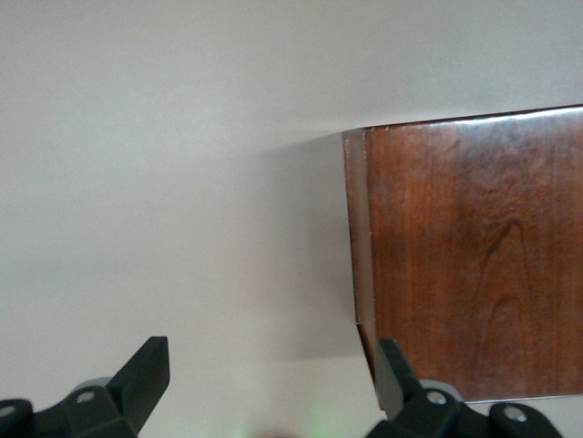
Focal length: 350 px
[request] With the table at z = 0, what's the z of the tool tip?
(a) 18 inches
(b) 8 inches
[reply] (a)
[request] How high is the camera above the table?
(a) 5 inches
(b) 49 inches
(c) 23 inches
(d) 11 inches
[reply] (c)
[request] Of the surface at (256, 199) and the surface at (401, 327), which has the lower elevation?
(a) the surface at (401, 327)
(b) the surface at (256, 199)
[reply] (b)
